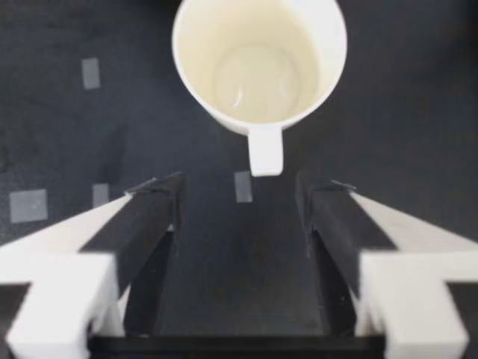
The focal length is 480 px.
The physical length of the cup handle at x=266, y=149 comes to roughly 24 millimetres.
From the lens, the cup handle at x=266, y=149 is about 227 millimetres away.
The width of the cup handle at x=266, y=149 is 16 millimetres.
